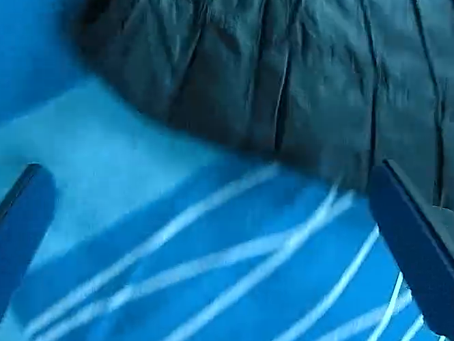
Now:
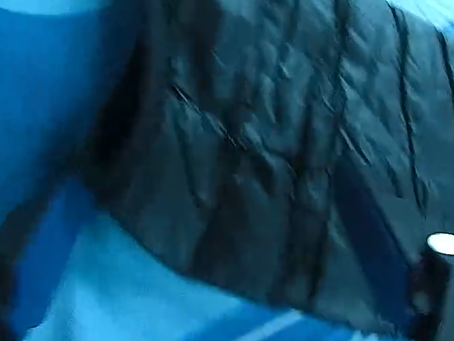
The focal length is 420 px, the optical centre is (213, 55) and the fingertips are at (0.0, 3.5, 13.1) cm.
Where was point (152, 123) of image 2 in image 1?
out of view
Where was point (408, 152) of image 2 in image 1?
[365, 34]
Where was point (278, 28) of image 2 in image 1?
out of view
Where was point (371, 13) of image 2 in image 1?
out of view
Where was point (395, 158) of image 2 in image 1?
[352, 37]
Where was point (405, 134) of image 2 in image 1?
[362, 20]
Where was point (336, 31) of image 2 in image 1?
out of view
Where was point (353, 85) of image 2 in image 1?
out of view
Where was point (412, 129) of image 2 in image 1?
[368, 17]
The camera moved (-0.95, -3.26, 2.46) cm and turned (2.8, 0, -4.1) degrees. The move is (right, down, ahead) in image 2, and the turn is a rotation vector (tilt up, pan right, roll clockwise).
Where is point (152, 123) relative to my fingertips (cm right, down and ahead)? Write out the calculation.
Match in image 1: out of view, so can't triangulate
Depth ≈ 11.3 cm
Right of the camera = (x - centre x) * depth / focal length = (152 - 213) * 11.3 / 420 = -1.6 cm
Down from the camera = (y - centre y) * depth / focal length = (123 - 55) * 11.3 / 420 = 1.8 cm
From the fingertips = (right, down, depth) - fingertips = (-1.6, 1.8, 11.3) - (0.0, 3.5, 13.1) = (-1.6, -1.7, -1.8) cm
Between the fingers? no
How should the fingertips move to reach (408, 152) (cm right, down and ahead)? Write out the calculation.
Match in image 1: (365, 34)
Lens distortion: too large to triangulate
Depth ≈ 14.6 cm
Right of the camera ≈ 7.5 cm
Down from the camera ≈ 3.7 cm
From the fingertips = (right, down, depth) - fingertips = (7.5, 3.7, 14.6) - (0.0, 3.5, 13.1) = (7.5, 0.2, 1.5) cm
Between the fingers? no
